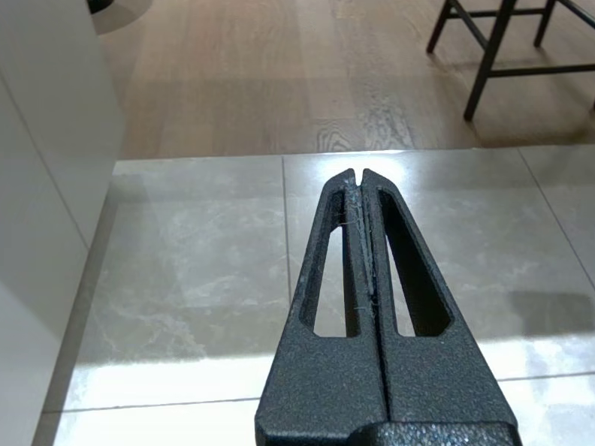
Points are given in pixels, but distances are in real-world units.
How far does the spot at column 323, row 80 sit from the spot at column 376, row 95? about 0.19 m
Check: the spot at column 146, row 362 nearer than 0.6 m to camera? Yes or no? no
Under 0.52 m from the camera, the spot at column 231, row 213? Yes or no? no
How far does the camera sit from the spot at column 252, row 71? about 1.60 m
